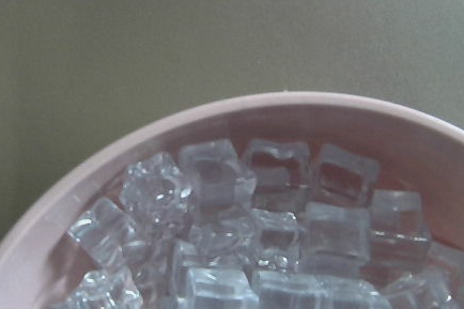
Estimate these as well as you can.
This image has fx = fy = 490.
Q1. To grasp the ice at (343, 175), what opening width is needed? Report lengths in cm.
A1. 2.3 cm, roughly.

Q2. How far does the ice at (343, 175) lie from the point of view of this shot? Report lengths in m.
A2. I'd estimate 0.188 m.

